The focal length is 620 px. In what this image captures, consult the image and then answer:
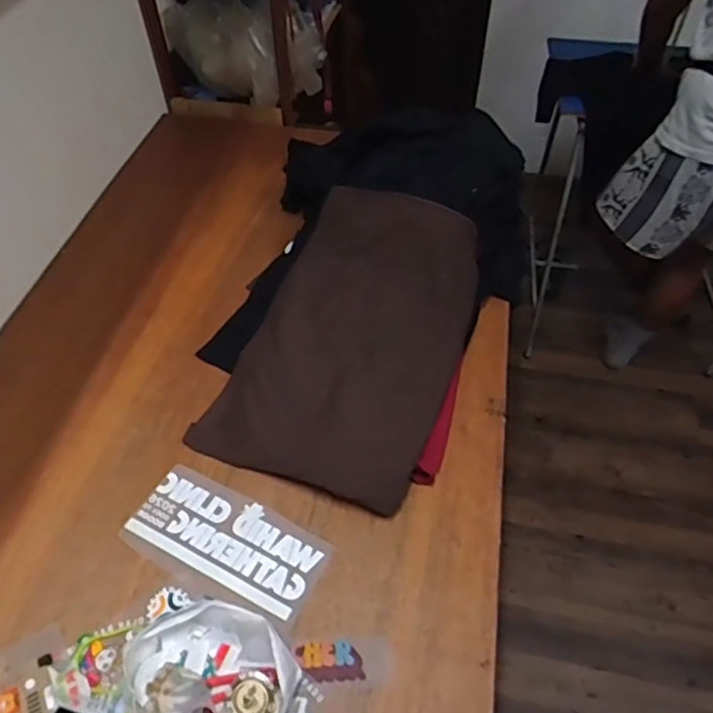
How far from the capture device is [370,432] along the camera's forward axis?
940 millimetres

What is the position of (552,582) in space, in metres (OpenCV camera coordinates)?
(0.517, 0.597, 1.627)

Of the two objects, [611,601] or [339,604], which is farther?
[611,601]

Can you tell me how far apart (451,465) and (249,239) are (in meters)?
0.644

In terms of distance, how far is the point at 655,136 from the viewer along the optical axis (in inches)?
57.73

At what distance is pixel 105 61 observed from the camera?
1.333 m

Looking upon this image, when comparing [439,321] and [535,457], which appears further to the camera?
[535,457]

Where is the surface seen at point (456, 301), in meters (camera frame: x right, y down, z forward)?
(0.170, -0.094, 1.041)

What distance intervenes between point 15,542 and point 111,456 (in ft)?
0.557

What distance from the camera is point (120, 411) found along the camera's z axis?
3.287ft

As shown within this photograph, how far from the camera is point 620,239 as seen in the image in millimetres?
1641

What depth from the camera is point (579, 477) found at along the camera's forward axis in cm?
181.6

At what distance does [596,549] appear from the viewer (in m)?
1.690

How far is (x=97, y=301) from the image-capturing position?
1.158 m

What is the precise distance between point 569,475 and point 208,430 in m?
1.215

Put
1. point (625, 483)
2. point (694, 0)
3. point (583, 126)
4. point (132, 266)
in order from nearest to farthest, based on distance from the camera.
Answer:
point (132, 266) < point (694, 0) < point (583, 126) < point (625, 483)

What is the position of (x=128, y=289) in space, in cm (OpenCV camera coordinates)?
(-43.9, -12.9, 118.2)

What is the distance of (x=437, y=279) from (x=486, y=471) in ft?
1.057

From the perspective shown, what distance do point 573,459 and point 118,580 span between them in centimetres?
140.0

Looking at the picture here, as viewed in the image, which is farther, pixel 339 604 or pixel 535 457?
pixel 535 457

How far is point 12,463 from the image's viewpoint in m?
0.934

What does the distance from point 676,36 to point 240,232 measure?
1243mm

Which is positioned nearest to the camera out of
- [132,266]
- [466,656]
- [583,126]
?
[466,656]
